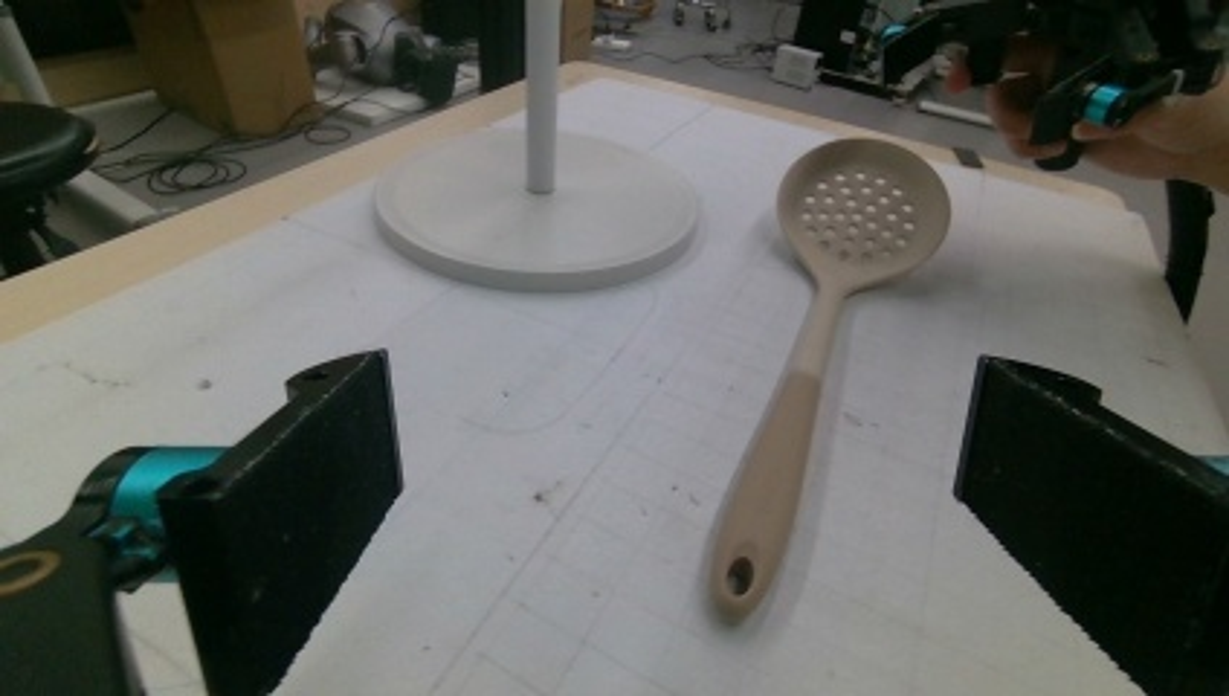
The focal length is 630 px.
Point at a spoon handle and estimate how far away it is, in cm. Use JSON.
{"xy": [766, 494], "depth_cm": 22.9}
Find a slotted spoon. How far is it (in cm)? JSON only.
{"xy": [865, 207], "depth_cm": 40.1}
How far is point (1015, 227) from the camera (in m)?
0.475
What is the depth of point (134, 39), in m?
1.924
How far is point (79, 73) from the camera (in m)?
1.913
